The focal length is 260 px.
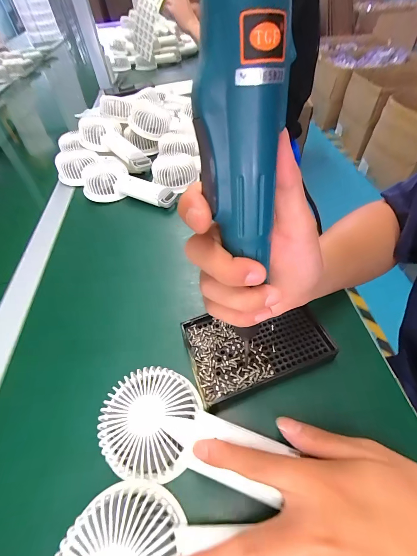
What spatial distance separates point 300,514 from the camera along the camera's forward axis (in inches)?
6.23

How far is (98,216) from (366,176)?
177.0 cm

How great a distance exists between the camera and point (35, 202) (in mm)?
1227

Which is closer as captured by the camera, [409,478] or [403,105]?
[409,478]

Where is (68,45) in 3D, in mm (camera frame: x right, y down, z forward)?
(-739, -1231, 1359)

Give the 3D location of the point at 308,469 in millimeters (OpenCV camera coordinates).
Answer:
(67, 128, 171)

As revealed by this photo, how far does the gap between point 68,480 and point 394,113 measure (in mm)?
2074

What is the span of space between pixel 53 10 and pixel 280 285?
6.026 ft

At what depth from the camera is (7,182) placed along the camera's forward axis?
3.563ft

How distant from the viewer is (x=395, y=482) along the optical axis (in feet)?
0.51

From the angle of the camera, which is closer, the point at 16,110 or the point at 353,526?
the point at 353,526

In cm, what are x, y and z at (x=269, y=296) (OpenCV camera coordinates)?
(3.9, 1.2, 16.5)

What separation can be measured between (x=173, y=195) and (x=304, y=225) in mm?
314

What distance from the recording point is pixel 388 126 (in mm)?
1519

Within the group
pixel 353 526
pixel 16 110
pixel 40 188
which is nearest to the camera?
pixel 353 526

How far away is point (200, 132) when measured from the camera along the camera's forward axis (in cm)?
12.3

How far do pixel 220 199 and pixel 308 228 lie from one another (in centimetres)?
6.4

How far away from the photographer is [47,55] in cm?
112.7

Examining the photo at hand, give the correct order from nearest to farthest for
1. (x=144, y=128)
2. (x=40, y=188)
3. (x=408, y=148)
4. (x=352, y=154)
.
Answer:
(x=144, y=128) → (x=40, y=188) → (x=408, y=148) → (x=352, y=154)

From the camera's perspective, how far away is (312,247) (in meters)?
0.17

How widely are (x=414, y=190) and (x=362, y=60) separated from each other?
247.3 cm

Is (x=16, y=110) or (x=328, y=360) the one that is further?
(x=16, y=110)

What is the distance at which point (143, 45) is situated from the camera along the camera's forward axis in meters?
0.85
